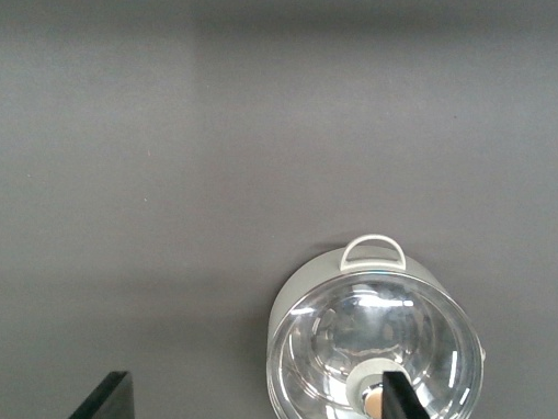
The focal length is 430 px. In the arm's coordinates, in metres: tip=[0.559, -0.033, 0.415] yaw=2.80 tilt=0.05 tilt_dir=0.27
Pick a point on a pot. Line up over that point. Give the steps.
Pot: pixel (375, 365)
Spot straight below the gripper: (279, 234)
Gap right in the image ~ 0.101 m
Gap up in the image ~ -0.114 m
Image right, in the arm's axes = (cos(yaw), sin(yaw)) = (cos(2.80), sin(2.80)) = (-0.942, 0.335)
Image up, in the arm's axes = (-sin(yaw), cos(yaw)) = (-0.335, -0.942)
Move = gap right * image right + gap up * image up = 0.101 * (-0.942, 0.335) + (-0.114) * (-0.335, -0.942) = (-0.057, 0.141) m
Goal = tip + move = (0.559, -0.033) + (-0.057, 0.141) = (0.502, 0.108) m
Length of the move = sqrt((-0.057)**2 + 0.141**2) = 0.152 m
Lined up already (within 0.02 m)? 0.152 >= 0.02, so no
